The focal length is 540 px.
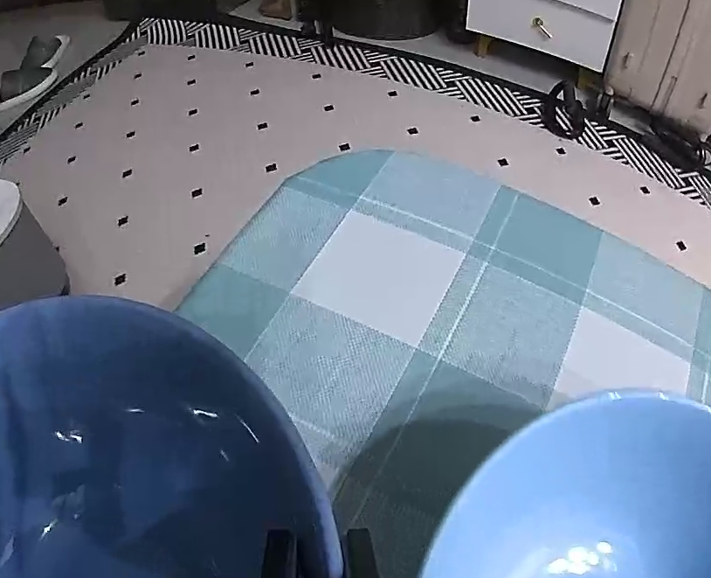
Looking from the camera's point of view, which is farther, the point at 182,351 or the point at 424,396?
the point at 424,396

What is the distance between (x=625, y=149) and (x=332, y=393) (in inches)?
42.58

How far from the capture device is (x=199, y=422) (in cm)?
15.9

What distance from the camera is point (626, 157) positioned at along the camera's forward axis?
1.043 m

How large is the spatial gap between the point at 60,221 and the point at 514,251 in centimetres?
95.1

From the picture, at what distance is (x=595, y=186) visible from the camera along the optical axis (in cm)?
97.9

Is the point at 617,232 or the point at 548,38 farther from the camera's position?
the point at 548,38

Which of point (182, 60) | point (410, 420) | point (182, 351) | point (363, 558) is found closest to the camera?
point (363, 558)

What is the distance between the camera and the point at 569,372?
258mm

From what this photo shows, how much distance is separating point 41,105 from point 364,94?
2.909ft

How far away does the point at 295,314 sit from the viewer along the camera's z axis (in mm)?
280

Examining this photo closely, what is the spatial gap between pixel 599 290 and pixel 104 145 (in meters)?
1.121

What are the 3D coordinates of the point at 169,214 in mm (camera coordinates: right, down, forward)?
(-336, -147, 942)

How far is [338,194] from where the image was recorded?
0.333m

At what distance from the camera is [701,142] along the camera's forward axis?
1030 mm

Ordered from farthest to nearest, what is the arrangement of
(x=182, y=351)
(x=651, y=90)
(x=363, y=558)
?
(x=651, y=90)
(x=182, y=351)
(x=363, y=558)

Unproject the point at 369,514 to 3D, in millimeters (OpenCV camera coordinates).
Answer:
(7, 97, 218)

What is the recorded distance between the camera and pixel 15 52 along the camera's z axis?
154.1 centimetres

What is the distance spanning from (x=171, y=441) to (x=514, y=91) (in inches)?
47.83

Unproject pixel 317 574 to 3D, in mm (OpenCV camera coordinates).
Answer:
(-7, 58, 99)

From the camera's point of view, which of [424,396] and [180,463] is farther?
[424,396]

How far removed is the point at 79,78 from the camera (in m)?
1.325

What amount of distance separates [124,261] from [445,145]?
2.094 feet
